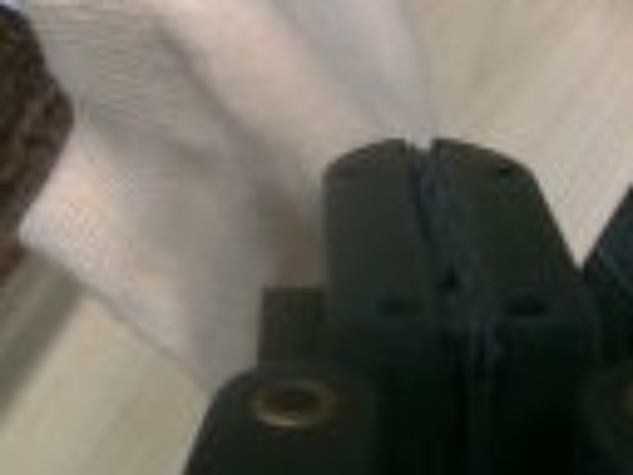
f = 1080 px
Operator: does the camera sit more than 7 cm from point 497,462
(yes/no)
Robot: yes
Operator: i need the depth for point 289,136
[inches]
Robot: approximately 5.2 in
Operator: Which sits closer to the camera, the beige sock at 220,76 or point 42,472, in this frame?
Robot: the beige sock at 220,76
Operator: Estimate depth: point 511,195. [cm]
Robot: approximately 10.6 cm
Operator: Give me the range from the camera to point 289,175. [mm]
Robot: approximately 137 mm
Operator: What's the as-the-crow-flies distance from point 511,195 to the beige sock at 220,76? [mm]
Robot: approximately 37 mm
